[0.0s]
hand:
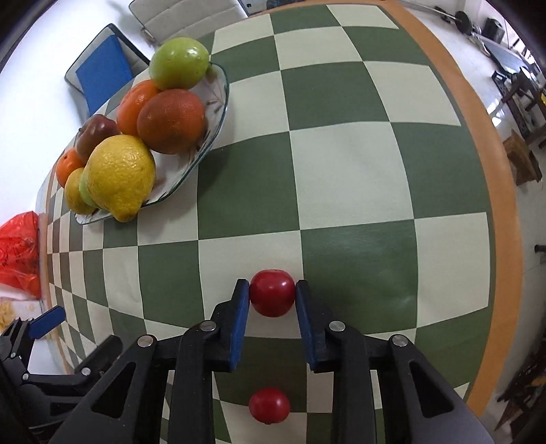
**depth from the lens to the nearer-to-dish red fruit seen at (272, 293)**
4.6 inches

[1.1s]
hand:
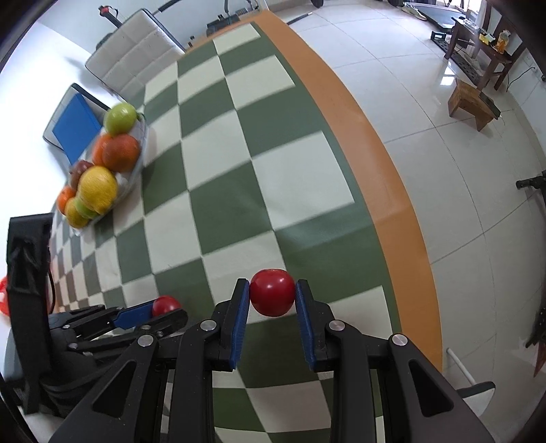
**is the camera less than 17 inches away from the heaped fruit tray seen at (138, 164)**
Yes

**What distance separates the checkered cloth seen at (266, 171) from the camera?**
7.6 inches

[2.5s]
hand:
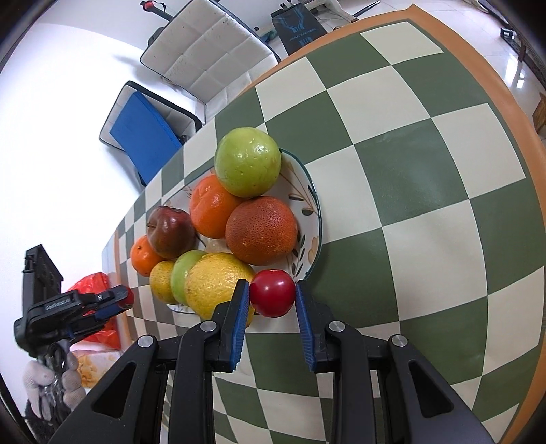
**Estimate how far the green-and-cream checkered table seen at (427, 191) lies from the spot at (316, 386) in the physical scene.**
7.9 inches

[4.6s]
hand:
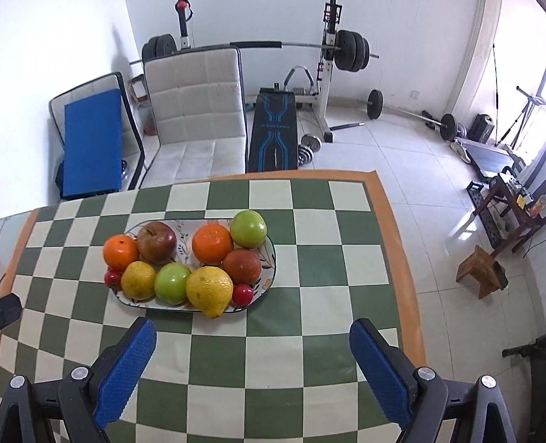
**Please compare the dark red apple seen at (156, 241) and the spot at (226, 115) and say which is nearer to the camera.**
The dark red apple seen at (156, 241)

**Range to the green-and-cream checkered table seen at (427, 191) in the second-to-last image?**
5.0 inches

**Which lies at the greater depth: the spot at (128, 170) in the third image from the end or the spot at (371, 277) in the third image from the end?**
The spot at (128, 170) in the third image from the end

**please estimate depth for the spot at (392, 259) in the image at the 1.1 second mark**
6.0 inches

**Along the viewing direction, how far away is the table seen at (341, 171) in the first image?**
5.2 inches

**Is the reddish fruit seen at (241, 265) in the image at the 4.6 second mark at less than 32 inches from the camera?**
Yes

